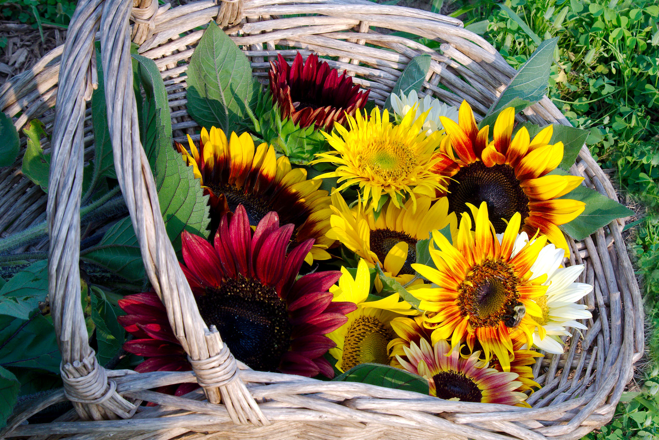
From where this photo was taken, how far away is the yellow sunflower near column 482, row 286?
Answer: Around 47.1cm
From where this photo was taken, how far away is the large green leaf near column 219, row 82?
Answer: Around 56.1cm
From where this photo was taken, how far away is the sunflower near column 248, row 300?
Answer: Around 45.9cm
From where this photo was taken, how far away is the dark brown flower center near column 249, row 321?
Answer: Around 45.0cm
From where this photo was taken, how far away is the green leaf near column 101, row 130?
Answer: Around 51.3cm
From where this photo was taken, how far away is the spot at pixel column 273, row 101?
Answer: Around 52.7cm
